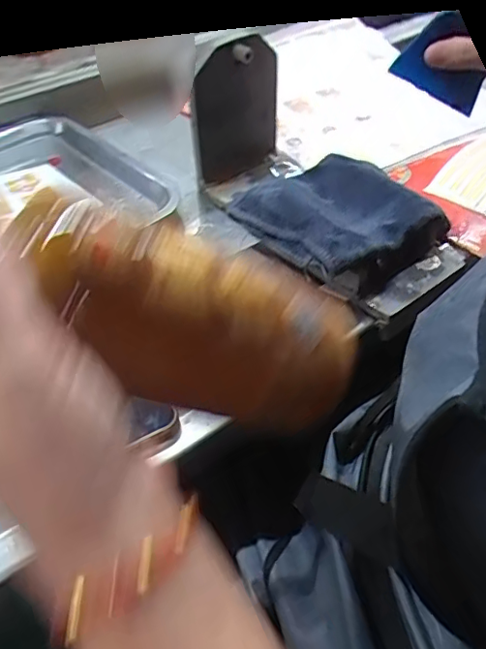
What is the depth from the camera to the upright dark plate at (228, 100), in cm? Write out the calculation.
Opposite edges: (231, 39), (231, 179)
True size across the line of sight ≈ 13.5 cm
Size in the image = 179 - 39 = 140 px
Focal length ≈ 550 px
Distance from the camera = focal length × true size / size in the image = 550 × 13.5 / 140 = 53.0 cm
